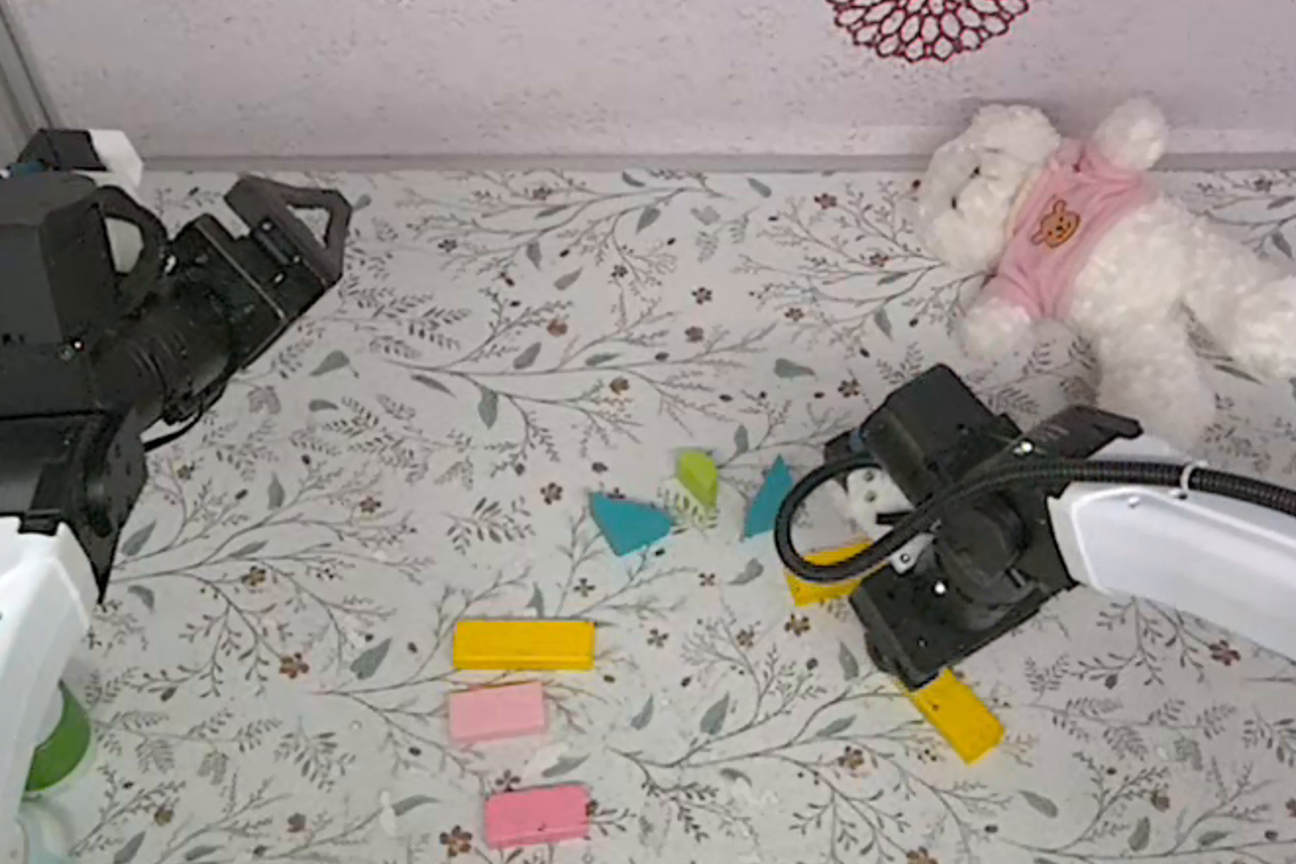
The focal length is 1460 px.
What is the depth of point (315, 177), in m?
1.230
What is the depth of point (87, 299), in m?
0.604
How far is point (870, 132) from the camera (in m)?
1.269
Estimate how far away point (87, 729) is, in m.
0.910
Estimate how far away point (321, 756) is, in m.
0.912
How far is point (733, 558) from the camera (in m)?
1.006
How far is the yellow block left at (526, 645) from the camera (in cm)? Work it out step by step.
Physical size: about 10.1 cm
Edge pixels: (448, 645), (603, 645)
Size in pixels = 603 - 448 = 155 px
Distance from the camera = focal length * physical size / size in pixels = 1460 * 10.1 / 155 = 95.1 cm
